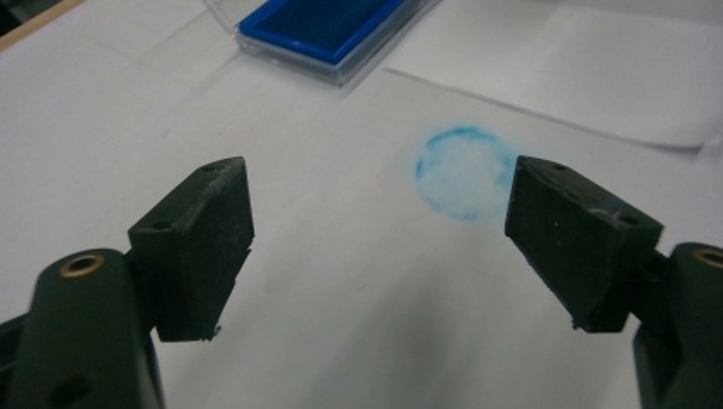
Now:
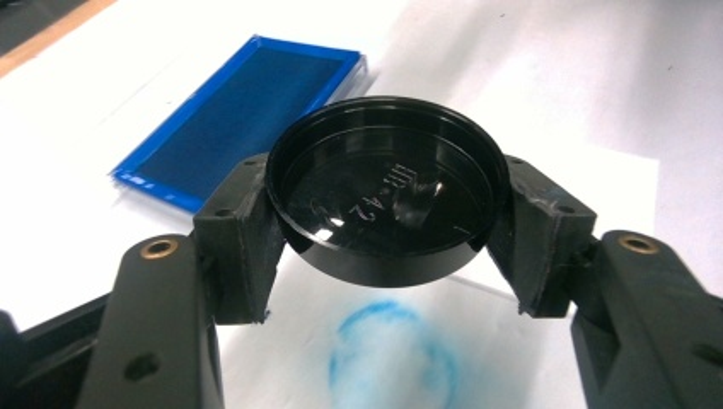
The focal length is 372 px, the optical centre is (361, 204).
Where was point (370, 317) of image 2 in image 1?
[455, 137]
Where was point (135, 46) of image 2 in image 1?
out of view
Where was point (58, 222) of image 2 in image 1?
[190, 69]
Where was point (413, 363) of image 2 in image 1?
[490, 167]
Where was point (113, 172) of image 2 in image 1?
[239, 25]
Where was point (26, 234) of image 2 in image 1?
[165, 76]
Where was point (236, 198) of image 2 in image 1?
on the gripper
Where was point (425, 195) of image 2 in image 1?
out of view
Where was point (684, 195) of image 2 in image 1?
out of view
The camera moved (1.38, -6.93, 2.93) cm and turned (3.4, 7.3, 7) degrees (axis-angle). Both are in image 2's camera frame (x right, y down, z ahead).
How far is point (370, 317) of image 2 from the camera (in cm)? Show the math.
Same point in image 1: (455, 137)
Lens distortion: small
Corrected for the turn = (455, 137) rotated by (-3.4, -7.3, -7) degrees = (398, 153)
Parallax in y = 153 − 317 = -164 px
Pixels from centre = 153 − 204 = -51 px
Depth = (focal length × move down − pixels from centre × move ahead) / parallax = (372 × (-6.93) − (-51) × 2.93) / (-164) = (-2577.96 − (-149.43)) / (-164) = -2428.53 / (-164) = 14.8 cm
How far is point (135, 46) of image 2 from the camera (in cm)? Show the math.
Same point in image 1: out of view, so can't triangulate
Depth ≈ 30.8 cm
